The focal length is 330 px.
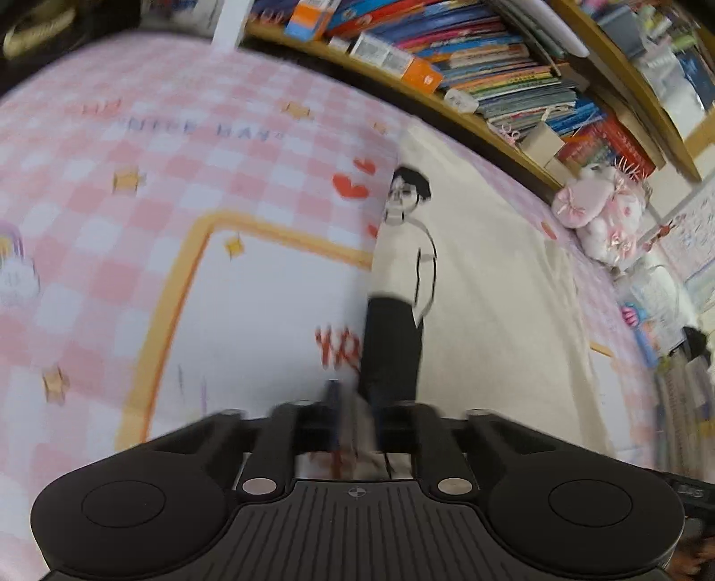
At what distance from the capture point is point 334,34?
0.408 meters

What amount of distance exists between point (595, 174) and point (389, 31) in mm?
442

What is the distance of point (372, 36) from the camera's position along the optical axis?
1.262 ft

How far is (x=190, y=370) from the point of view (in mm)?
155

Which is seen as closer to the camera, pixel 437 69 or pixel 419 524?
pixel 419 524

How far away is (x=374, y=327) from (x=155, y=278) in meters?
0.132

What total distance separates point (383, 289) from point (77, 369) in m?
0.187

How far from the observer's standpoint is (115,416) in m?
0.125

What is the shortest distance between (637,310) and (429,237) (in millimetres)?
544

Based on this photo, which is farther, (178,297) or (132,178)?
(132,178)

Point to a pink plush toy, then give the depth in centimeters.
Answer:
(599, 219), 47.3 centimeters

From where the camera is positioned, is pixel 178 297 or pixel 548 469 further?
pixel 178 297

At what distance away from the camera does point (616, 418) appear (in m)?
0.311

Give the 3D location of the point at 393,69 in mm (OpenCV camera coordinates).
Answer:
(55, -370, 418)

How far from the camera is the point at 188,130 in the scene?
0.239m

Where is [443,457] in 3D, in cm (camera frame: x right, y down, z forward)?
(2.0, 3.5, 7.3)

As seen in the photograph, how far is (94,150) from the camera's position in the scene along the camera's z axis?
0.187 meters

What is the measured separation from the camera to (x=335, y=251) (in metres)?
0.238
